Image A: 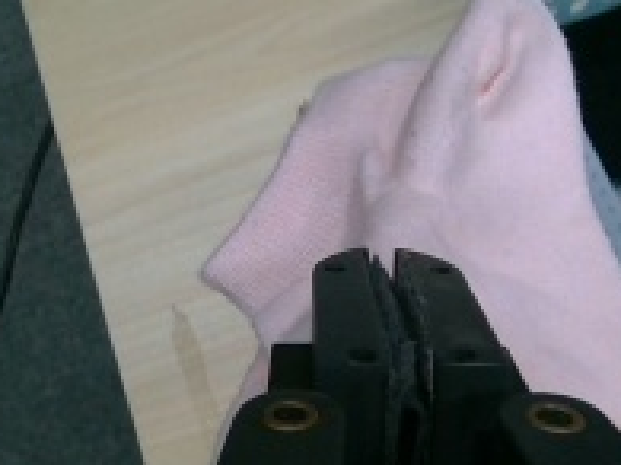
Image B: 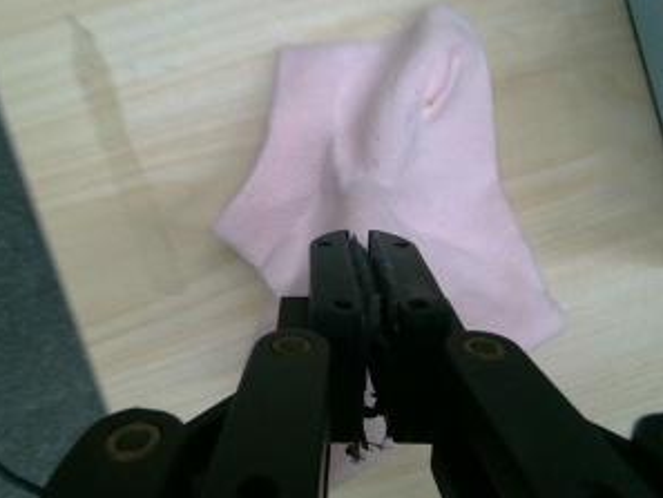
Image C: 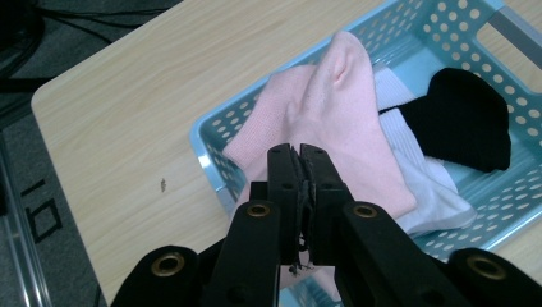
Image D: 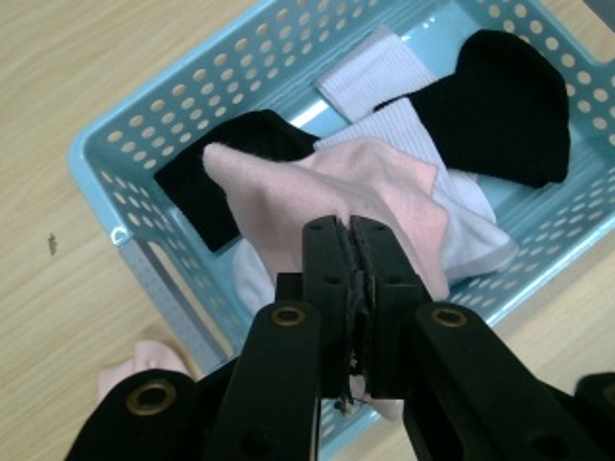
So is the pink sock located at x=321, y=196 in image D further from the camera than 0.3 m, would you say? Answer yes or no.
no

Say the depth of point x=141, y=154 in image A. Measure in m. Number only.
0.32

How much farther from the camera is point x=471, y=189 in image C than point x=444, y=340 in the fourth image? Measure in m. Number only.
0.22

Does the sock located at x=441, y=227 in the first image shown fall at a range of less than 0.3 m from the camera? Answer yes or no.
yes

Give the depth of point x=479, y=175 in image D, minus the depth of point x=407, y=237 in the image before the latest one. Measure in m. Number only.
0.23

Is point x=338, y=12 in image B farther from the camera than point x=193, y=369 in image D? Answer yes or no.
no

